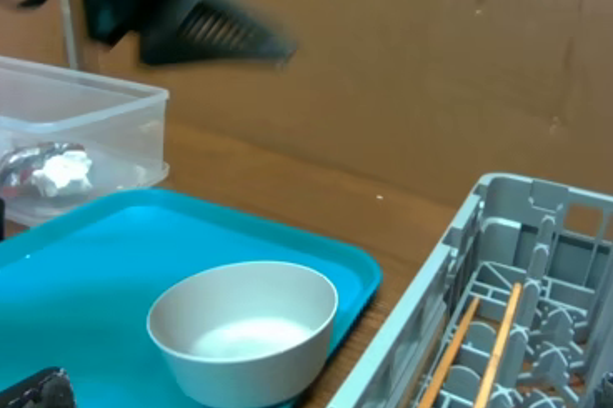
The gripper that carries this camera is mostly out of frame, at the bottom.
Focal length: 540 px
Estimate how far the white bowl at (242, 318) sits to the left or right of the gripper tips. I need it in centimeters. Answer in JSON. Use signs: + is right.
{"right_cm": -6.8}
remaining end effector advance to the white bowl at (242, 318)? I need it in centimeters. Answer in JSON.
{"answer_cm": 25.8}
